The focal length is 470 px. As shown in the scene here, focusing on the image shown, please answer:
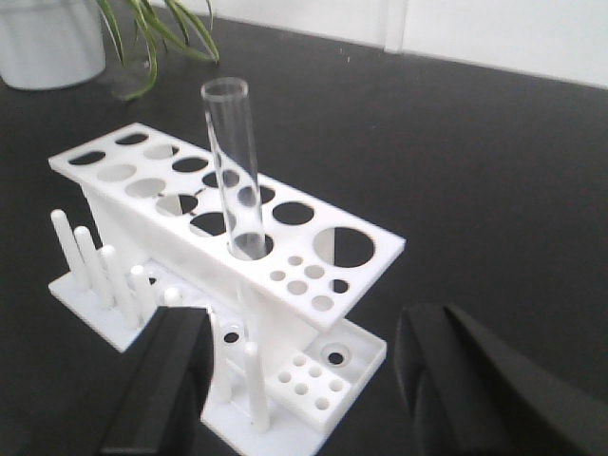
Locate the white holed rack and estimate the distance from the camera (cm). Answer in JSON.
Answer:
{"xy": [313, 249], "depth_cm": 23.8}

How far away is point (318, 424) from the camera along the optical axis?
24.3 cm

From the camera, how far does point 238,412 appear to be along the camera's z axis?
256 mm

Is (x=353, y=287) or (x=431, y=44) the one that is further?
(x=431, y=44)

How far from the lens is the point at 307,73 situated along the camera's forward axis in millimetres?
722

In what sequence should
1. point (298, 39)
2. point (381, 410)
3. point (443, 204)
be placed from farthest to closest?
point (298, 39)
point (443, 204)
point (381, 410)

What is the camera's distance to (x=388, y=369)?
0.280 m

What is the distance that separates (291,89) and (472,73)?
270 millimetres

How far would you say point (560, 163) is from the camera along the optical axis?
487mm

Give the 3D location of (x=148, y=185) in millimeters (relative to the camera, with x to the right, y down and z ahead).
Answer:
(-96, -17, 292)

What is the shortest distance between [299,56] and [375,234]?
61.3 cm

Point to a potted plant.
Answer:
(153, 32)

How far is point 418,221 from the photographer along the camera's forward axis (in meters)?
0.409

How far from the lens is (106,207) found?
0.308 meters

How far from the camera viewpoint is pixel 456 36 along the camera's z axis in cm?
72.0

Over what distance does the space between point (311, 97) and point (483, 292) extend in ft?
1.282

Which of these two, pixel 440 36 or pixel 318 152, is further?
pixel 440 36

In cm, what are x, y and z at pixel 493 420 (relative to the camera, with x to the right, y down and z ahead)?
(3.1, 3.3, 7.6)

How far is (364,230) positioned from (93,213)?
0.605 ft
